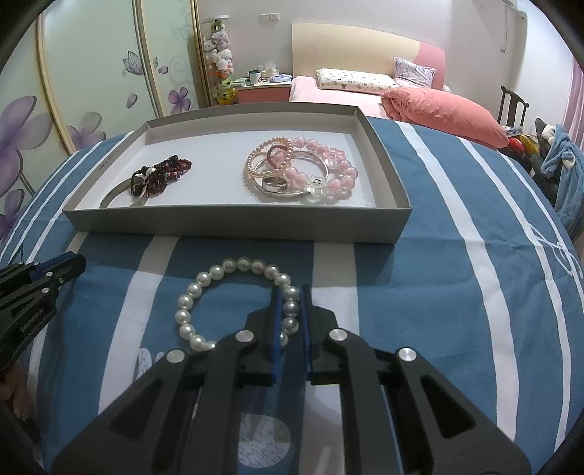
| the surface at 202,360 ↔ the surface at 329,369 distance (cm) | 4.5 |
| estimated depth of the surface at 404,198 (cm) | 13.5 |
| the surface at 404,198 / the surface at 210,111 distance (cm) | 28.2 |
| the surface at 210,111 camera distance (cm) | 27.1 |
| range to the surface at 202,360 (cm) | 6.8 |
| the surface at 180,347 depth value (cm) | 10.9 |
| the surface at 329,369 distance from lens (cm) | 6.6 |
